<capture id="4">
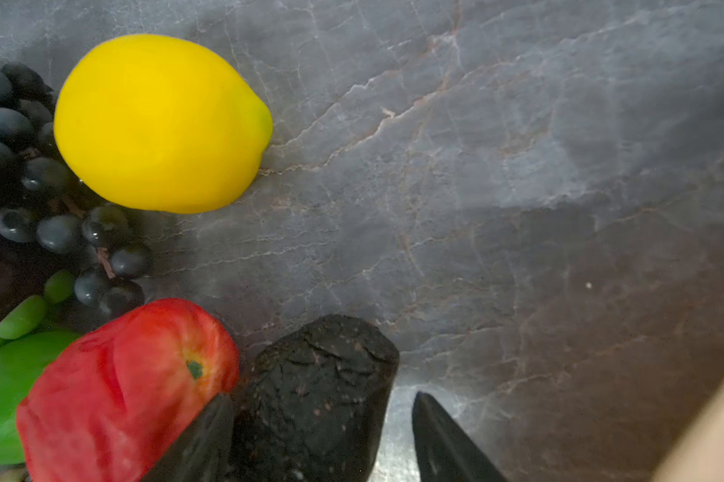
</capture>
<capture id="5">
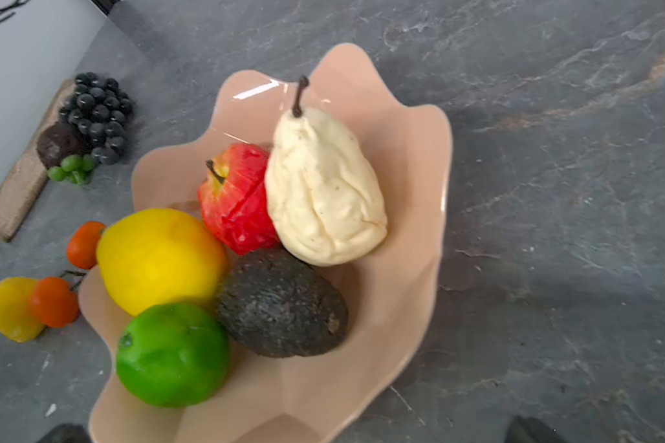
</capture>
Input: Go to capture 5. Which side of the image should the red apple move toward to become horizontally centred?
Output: right
